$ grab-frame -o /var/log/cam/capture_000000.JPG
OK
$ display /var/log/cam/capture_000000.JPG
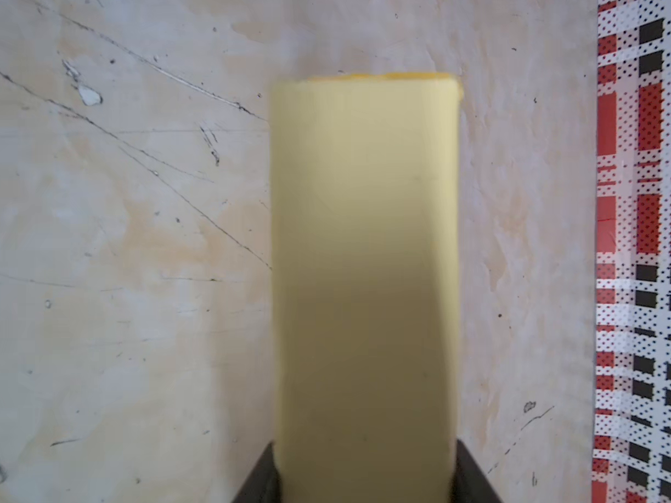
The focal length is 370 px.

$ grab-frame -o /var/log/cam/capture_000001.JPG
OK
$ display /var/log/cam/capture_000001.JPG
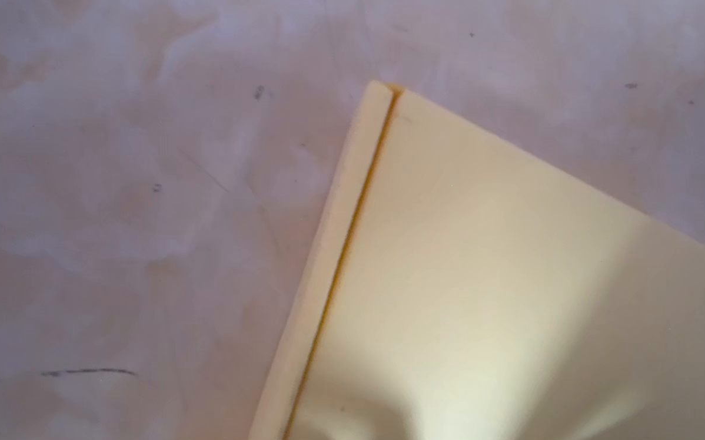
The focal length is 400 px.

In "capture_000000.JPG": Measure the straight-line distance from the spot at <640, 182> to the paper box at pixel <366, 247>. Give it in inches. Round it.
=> 20 in.
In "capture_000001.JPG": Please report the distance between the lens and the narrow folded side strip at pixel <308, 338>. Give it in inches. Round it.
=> 4 in.
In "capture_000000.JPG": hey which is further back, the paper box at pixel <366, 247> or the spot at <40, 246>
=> The spot at <40, 246>.
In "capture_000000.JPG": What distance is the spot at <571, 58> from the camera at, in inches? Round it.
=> 14 in.
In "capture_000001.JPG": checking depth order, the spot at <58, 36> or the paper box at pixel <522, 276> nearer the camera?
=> The paper box at pixel <522, 276>.
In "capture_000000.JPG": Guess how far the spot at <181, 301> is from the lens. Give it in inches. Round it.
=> 6 in.
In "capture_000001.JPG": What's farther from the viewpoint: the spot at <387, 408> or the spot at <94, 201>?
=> The spot at <94, 201>.
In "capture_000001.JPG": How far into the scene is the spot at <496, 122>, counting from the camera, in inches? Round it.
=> 6 in.
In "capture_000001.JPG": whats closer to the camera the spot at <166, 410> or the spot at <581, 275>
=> The spot at <581, 275>.
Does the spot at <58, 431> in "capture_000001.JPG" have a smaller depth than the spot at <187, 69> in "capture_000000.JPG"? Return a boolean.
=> True
